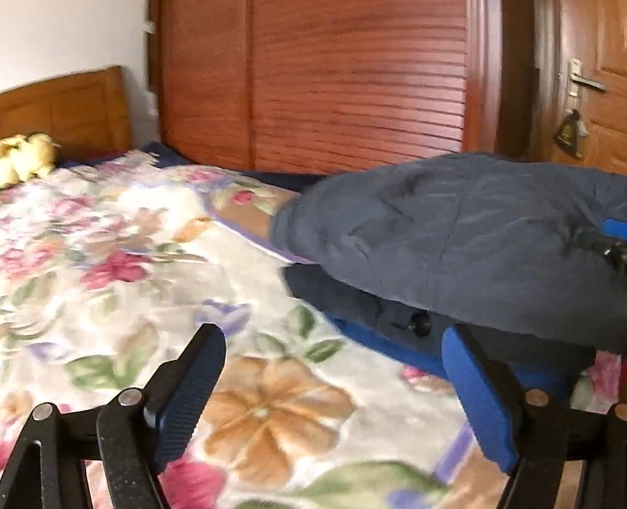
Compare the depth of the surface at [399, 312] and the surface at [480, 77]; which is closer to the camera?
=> The surface at [399, 312].
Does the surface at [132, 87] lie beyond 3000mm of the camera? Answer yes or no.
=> No.
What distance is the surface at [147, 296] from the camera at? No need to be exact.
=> About 463mm.
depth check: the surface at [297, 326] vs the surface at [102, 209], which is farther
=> The surface at [102, 209].
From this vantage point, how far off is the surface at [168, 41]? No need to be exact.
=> About 1142mm.
